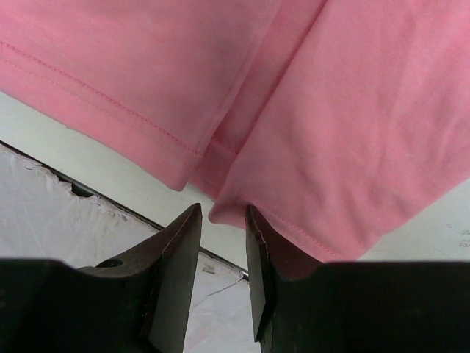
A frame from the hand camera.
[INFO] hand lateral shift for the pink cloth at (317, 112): right by 4 cm
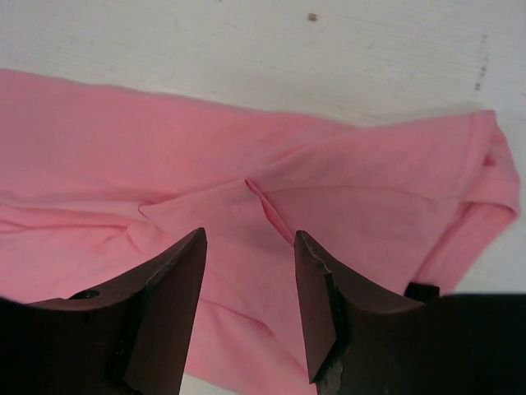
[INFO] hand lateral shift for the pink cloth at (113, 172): left by 12 cm
